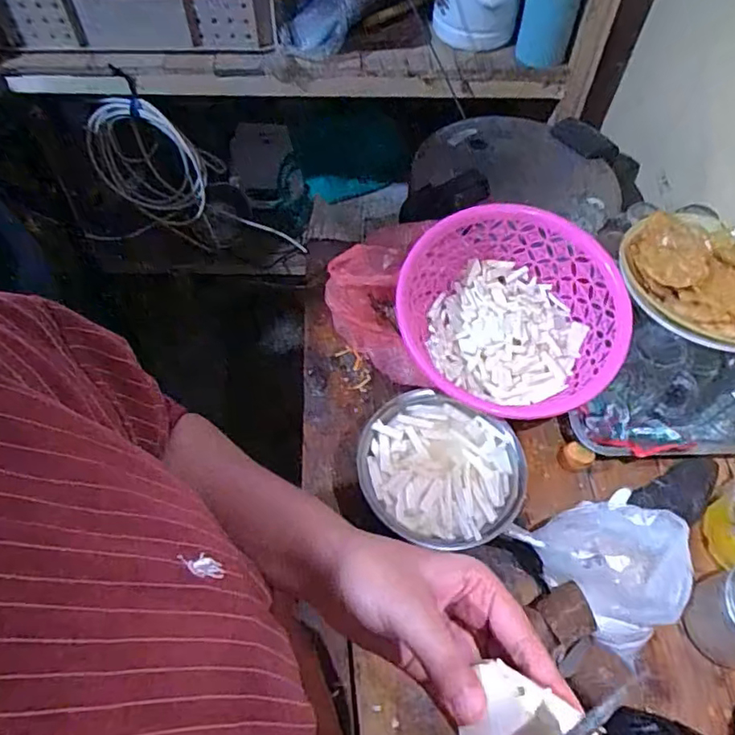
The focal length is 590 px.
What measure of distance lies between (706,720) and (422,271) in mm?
554

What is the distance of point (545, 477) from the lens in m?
0.71

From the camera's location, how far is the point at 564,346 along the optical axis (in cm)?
72.0

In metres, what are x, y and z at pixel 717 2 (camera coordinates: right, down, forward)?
(0.599, -0.625, 1.001)

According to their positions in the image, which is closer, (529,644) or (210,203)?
(529,644)

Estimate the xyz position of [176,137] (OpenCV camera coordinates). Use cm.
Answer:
(-44.2, -53.2, 135.5)

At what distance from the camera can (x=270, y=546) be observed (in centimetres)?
33.2

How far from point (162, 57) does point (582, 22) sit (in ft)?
2.90

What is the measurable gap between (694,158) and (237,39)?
932mm

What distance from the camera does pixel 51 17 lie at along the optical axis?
1.23m

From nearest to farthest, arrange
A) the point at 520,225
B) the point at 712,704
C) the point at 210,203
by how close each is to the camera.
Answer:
the point at 712,704 < the point at 520,225 < the point at 210,203

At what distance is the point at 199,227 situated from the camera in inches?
64.41

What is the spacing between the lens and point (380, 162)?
5.529 ft

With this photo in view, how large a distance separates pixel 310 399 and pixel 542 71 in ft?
3.09

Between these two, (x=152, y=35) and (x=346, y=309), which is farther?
(x=152, y=35)

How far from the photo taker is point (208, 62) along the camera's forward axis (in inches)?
49.44

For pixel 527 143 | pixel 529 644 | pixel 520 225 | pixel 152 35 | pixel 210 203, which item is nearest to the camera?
pixel 529 644

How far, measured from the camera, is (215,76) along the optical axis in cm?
124.8

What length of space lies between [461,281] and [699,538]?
15.99 inches

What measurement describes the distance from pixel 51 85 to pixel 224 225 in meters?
0.52

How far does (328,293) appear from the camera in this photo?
72.0 cm

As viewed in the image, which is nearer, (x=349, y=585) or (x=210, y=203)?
(x=349, y=585)

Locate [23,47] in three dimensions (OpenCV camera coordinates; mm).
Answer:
(-748, -696, 1274)
